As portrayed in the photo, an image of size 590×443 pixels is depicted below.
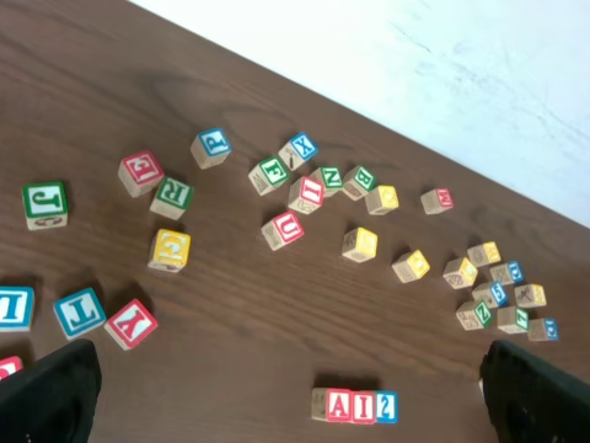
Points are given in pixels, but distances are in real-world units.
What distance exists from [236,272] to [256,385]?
4.51 inches

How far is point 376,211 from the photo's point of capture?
1.763 feet

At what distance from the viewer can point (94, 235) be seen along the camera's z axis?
364mm

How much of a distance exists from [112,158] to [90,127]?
38 millimetres

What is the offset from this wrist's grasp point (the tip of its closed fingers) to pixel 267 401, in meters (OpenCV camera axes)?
(-0.025, 0.145, 0.299)

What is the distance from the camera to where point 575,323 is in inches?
28.10

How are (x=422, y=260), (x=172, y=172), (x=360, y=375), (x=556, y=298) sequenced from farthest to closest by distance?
1. (x=556, y=298)
2. (x=422, y=260)
3. (x=360, y=375)
4. (x=172, y=172)

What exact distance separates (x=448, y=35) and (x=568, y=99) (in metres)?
0.209

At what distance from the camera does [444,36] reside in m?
0.475

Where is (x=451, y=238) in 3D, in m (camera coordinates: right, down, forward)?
(0.240, 0.026, 0.617)

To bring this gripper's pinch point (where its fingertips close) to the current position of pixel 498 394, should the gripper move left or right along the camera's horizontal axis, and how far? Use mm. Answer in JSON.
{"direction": "right", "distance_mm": 47}

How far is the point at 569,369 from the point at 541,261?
184 mm

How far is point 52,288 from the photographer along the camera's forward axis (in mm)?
334

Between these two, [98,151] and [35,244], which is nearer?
[35,244]

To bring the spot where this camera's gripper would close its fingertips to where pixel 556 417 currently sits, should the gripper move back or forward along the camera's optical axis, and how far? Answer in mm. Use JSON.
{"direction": "back", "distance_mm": 27}

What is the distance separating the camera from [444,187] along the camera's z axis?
2.127 feet

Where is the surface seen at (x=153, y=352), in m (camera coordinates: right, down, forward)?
(-0.128, 0.118, 0.357)

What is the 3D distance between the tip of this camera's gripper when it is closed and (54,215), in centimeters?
30.6

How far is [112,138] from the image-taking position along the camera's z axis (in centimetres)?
40.2

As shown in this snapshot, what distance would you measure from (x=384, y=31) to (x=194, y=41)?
232 mm

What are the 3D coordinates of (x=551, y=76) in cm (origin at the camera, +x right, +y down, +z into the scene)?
(32.9, -18.5, 51.4)

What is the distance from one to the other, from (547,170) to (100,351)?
2.379ft

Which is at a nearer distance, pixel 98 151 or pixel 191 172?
pixel 98 151

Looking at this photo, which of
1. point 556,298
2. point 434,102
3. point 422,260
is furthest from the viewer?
point 556,298

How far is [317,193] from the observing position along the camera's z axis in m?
0.471

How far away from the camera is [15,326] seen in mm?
288

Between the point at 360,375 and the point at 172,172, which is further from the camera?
the point at 360,375
